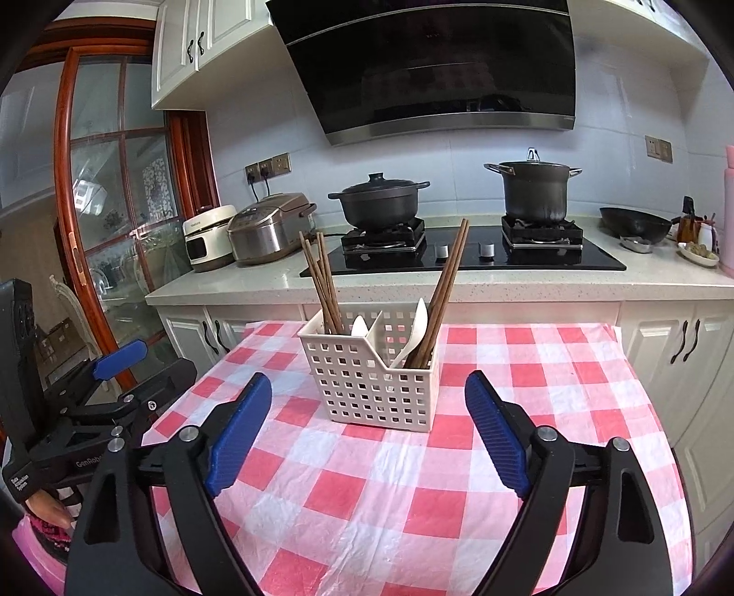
the spot at pixel column 327, row 203 distance from viewpoint: 114.3 cm
est. distance the spot at pixel column 247, row 172 to the spot at pixel column 360, row 243: 82.8 cm
which farther the spot at pixel column 360, row 243 or the spot at pixel column 310, row 201: The spot at pixel column 310, row 201
